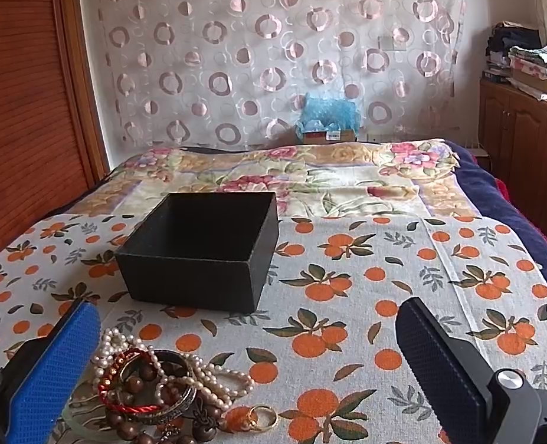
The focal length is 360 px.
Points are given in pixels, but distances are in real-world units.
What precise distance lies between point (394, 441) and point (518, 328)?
151mm

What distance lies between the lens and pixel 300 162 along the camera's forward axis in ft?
4.628

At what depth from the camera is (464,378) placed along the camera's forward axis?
0.227 ft

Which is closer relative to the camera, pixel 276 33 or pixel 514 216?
pixel 514 216

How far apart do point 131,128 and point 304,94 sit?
45.49 inches

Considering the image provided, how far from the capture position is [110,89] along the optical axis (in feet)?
6.946

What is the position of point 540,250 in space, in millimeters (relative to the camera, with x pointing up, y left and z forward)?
(-84, -686, 747)

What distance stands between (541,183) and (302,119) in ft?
4.566

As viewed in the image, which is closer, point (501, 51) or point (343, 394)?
point (343, 394)

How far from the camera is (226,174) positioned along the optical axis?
138.9 cm

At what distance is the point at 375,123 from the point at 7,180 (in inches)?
75.38

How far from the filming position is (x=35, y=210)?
1.045 meters

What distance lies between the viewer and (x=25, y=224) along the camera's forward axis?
99.4 centimetres

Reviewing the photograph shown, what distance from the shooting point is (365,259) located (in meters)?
0.363

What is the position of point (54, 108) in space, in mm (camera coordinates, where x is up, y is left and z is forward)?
(417, 810, 1125)

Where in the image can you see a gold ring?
(259, 417)

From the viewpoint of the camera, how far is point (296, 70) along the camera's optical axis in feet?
6.595

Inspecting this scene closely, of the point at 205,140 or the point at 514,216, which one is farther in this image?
the point at 205,140
